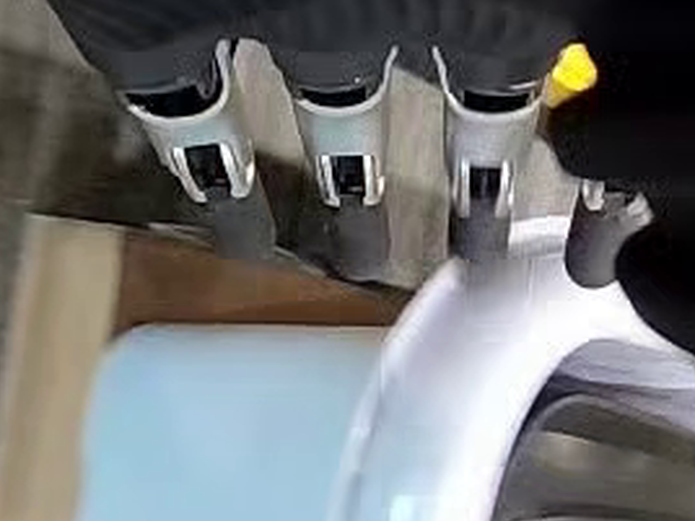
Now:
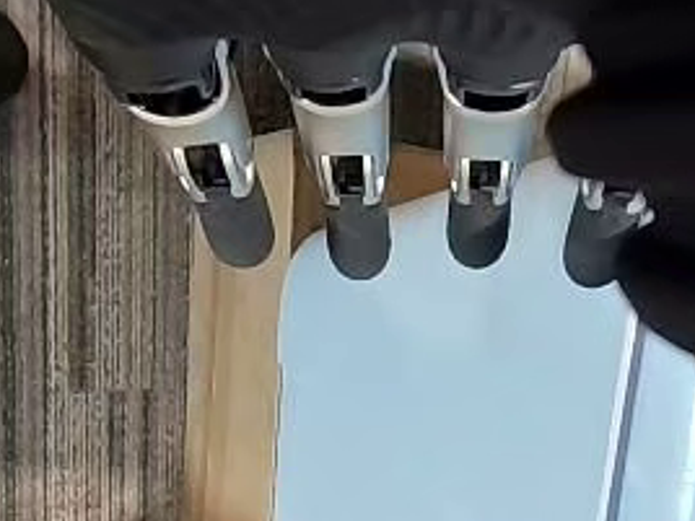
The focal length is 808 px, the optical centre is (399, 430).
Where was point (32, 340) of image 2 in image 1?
out of view
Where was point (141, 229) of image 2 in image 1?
out of view
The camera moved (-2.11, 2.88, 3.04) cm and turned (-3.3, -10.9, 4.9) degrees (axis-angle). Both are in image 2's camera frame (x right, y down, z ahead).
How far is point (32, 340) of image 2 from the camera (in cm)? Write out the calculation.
Match in image 1: out of view, so can't triangulate
Depth by eye: about 52.6 cm
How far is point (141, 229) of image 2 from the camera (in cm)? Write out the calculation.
Match in image 1: out of view, so can't triangulate
Depth by eye: about 53.3 cm
